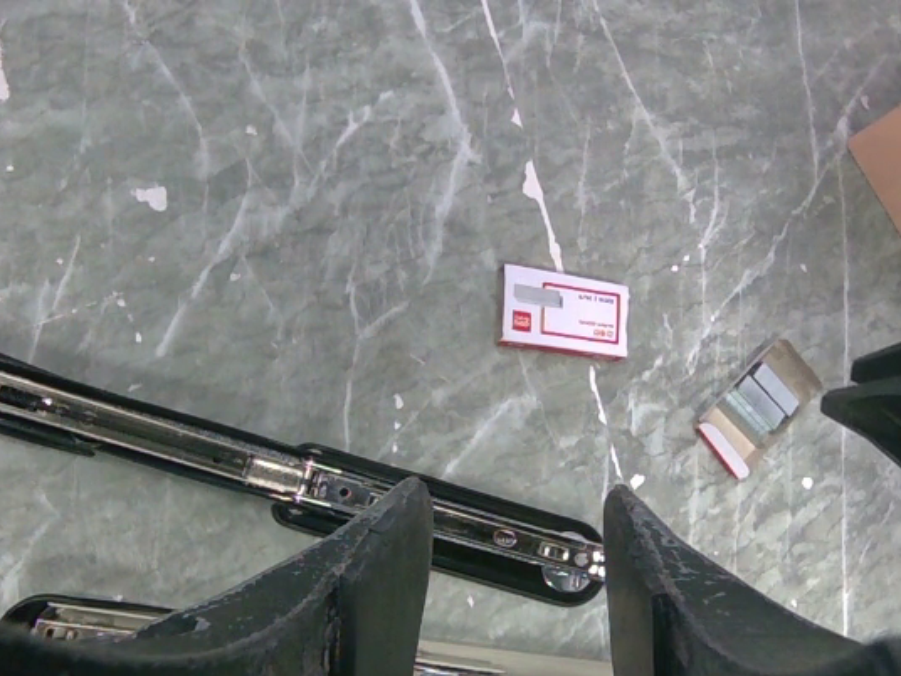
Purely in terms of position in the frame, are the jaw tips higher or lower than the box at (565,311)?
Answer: In the frame, the jaw tips appear lower than the box at (565,311).
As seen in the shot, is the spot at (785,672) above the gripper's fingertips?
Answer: No.
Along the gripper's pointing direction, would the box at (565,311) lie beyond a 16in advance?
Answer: no
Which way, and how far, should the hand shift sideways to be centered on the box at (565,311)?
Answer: 0.5in right to line up with the box at (565,311).
